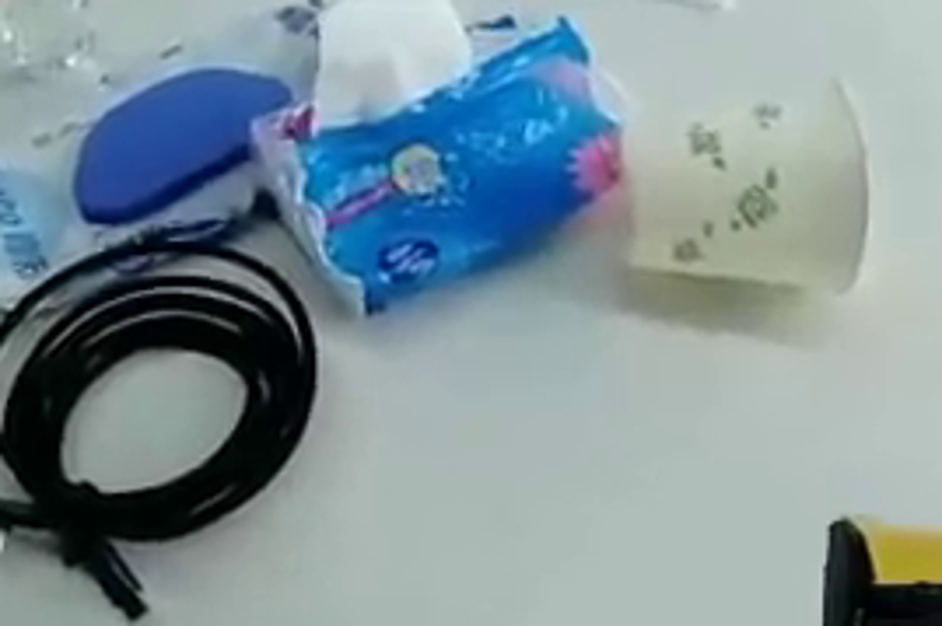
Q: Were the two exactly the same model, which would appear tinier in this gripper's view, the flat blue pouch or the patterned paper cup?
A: The flat blue pouch.
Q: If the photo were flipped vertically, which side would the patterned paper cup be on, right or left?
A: Right.
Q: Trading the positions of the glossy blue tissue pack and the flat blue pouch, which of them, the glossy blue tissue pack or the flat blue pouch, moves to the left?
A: The glossy blue tissue pack.
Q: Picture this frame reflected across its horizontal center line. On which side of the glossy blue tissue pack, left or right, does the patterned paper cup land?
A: Right.
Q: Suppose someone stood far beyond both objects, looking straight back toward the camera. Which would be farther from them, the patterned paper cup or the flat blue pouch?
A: The patterned paper cup.
